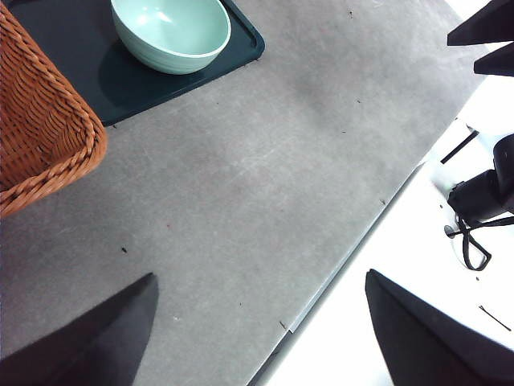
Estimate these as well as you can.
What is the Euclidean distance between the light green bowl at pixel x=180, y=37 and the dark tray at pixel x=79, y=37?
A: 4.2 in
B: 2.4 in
A
